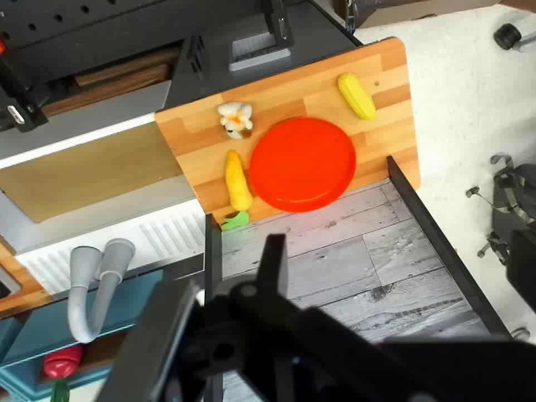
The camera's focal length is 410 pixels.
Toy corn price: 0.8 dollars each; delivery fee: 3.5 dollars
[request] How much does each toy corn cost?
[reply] 0.8 dollars
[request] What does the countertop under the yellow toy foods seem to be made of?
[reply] It seems to be made of wood, or something with a wood-look finish.
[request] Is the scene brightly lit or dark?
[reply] Brightly lit
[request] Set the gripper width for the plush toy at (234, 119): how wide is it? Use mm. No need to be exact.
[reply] 48
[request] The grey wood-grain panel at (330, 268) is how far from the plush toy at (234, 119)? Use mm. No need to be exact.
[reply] 266
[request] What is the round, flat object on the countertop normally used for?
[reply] It is normally used for serving or holding food.
